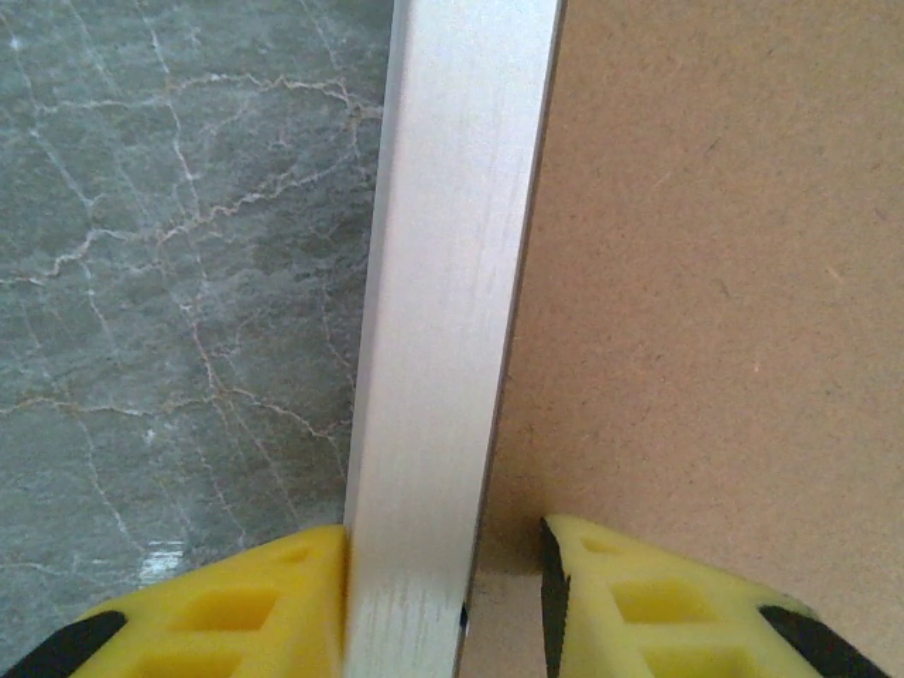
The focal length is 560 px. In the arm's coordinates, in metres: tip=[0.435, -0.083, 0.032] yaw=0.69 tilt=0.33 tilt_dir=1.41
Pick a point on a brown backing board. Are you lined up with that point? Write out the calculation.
Brown backing board: pixel (704, 403)
Going straight down, the gripper lands at: (452, 546)
Offset right in the picture ≈ 0.054 m
Offset up in the picture ≈ 0.017 m
Picture right, in the arm's axes = (cos(yaw), sin(yaw)) = (cos(0.69), sin(0.69)) = (0.771, 0.637)
Picture up, in the arm's axes = (-sin(yaw), cos(yaw)) = (-0.637, 0.771)
Move = offset right × picture right + offset up × picture up = 0.054 × (0.771, 0.637) + 0.017 × (-0.637, 0.771) = (0.031, 0.048) m
Target = tip + move = (0.435, -0.083) + (0.031, 0.048) = (0.466, -0.035) m
Distance to move = √(0.031² + 0.048²) = 0.057 m
Lined up (within 0.02 m)? 0.057 ≥ 0.02, so no
